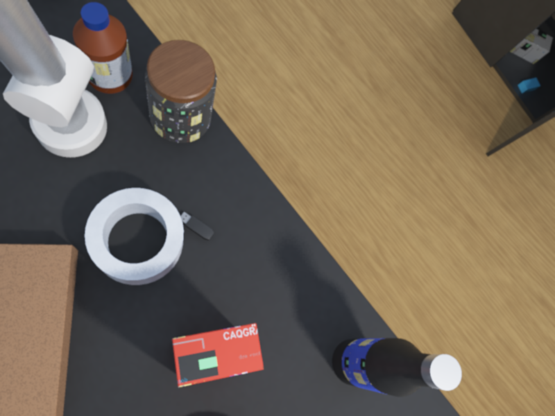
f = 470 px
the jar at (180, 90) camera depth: 55 centimeters.
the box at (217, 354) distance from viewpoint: 44 centimeters.
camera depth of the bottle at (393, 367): 47 centimeters.
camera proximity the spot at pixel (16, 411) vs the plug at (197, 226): The spot at pixel (16, 411).
